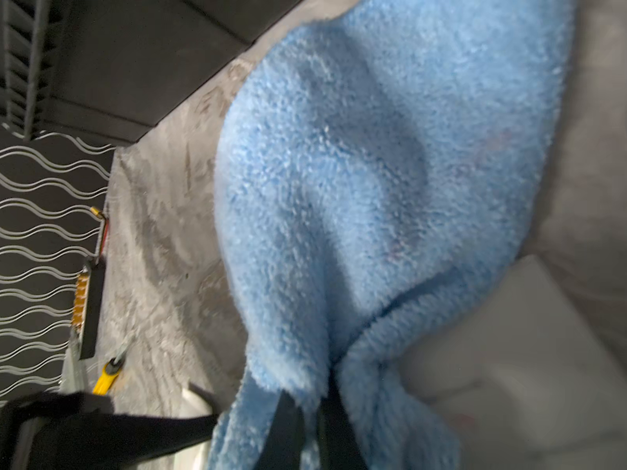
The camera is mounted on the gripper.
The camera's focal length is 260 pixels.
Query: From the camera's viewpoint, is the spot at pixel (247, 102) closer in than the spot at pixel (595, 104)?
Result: no
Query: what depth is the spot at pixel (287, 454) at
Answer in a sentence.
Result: Judging by eye, the spot at pixel (287, 454) is 0.062 meters from the camera.
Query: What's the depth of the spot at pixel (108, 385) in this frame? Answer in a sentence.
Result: From where the picture was taken, the spot at pixel (108, 385) is about 0.338 meters away.
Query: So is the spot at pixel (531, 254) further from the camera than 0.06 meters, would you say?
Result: yes
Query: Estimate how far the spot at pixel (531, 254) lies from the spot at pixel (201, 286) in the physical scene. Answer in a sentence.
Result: Taking depth into account, the spot at pixel (201, 286) and the spot at pixel (531, 254) are 0.204 meters apart.
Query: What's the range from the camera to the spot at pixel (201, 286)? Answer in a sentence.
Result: The distance between the lens and the spot at pixel (201, 286) is 0.209 meters.
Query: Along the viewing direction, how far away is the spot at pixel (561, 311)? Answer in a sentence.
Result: Seen from the camera, the spot at pixel (561, 311) lies at a depth of 0.081 meters.
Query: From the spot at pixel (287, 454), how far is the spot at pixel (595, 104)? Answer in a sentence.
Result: Going straight from the spot at pixel (287, 454) to the spot at pixel (595, 104) covers 0.111 meters.
